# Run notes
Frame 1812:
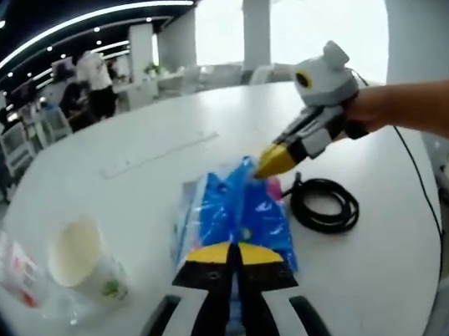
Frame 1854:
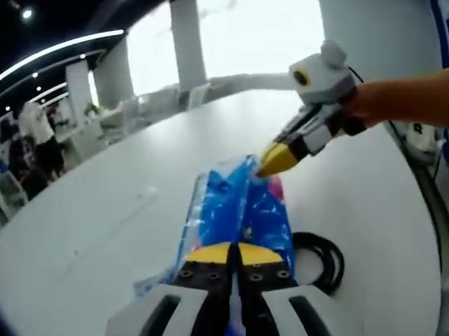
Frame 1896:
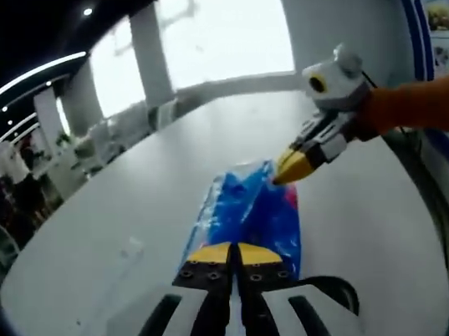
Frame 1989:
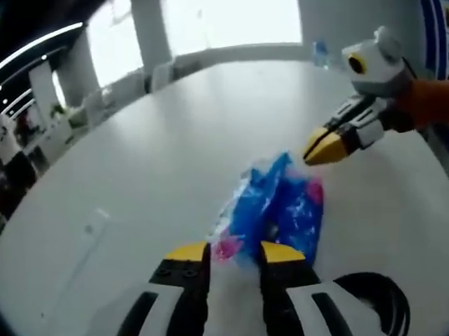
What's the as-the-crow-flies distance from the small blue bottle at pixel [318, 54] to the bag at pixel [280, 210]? roughly 123.4 cm
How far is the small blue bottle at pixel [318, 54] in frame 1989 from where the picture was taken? It's roughly 89.3 cm from the lens.
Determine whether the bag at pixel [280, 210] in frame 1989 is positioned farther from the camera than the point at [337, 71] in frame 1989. Nope.
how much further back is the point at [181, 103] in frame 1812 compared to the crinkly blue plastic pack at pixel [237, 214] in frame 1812 It's 64.2 cm farther away.
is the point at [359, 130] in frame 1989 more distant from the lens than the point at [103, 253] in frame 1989 Nope.
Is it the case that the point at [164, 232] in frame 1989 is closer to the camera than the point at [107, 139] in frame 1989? Yep.
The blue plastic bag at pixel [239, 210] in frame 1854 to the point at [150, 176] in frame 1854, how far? That's roughly 36.0 cm.
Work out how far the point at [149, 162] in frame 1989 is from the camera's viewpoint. Its depth is about 31.4 cm.
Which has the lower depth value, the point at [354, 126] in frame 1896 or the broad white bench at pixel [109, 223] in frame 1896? The point at [354, 126] in frame 1896 is the nearer one.
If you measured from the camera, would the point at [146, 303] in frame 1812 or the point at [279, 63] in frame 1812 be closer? The closer one is the point at [146, 303] in frame 1812.
